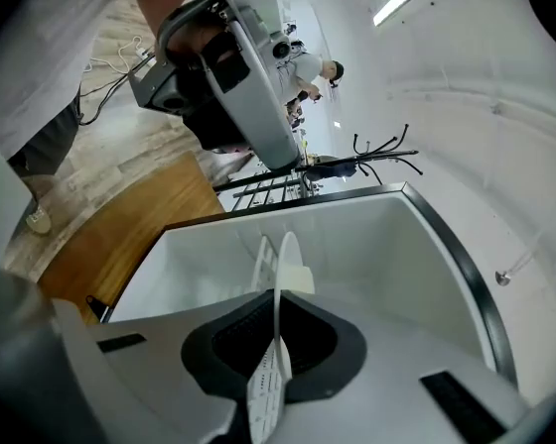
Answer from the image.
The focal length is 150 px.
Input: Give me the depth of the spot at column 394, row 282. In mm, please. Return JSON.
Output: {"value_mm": 209}
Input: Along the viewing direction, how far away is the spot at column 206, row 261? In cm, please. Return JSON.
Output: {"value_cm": 33.8}
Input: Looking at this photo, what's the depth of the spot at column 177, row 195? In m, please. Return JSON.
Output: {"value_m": 0.408}
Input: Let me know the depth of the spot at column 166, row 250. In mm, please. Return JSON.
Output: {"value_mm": 324}
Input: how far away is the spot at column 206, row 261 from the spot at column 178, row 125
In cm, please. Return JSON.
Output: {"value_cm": 173.4}
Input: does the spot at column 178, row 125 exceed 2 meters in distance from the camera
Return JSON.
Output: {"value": false}
